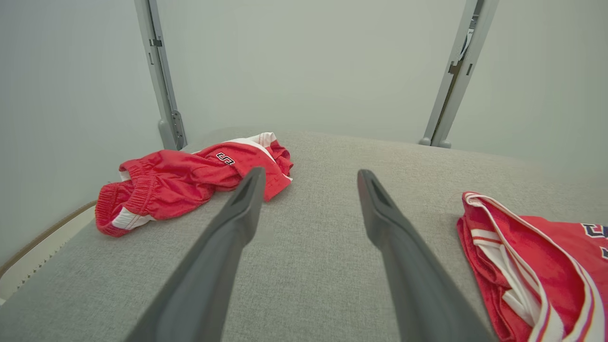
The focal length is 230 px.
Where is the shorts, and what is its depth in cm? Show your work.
Pixel: (190, 178)
Opposite edges: (97, 203), (289, 157)
Apparent span = √((289 − 97)² + (203 − 157)²) = 197 px
Physical span ≈ 24.2 cm
Depth = focal length × physical span / apparent span = 230 × 24.2 / 197 = 28.3 cm
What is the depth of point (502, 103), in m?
0.74
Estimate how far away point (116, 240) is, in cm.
24.7
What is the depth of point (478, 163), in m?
0.42
